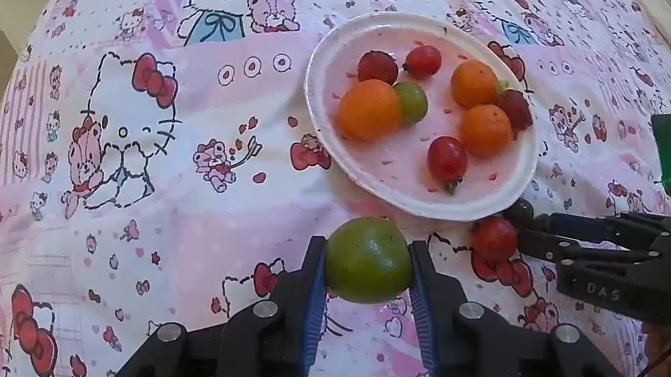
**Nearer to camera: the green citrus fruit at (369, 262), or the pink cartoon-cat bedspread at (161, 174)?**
The green citrus fruit

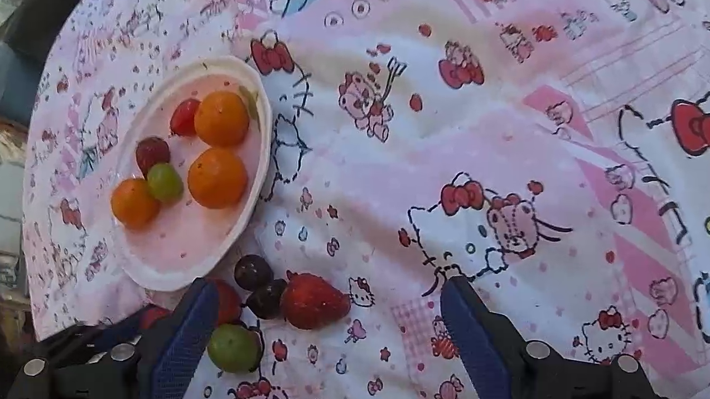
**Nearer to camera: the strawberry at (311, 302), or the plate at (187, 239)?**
The strawberry

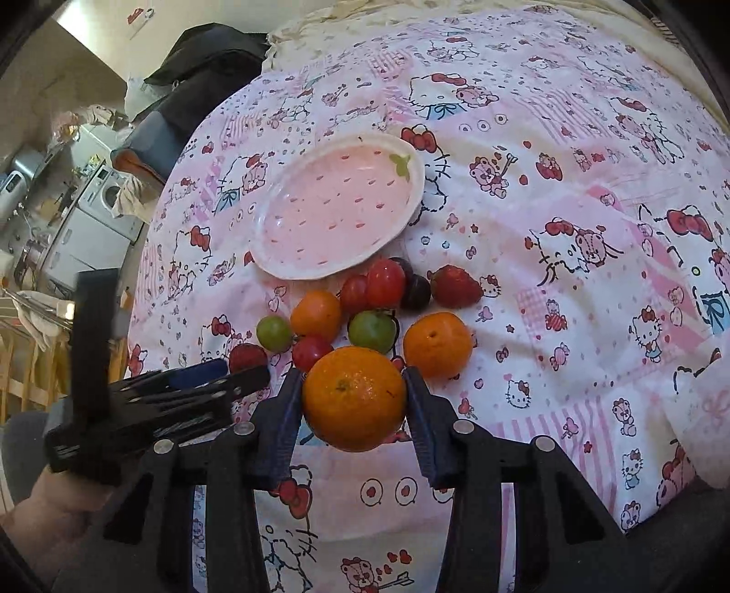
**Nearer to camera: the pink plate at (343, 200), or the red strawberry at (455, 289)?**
The red strawberry

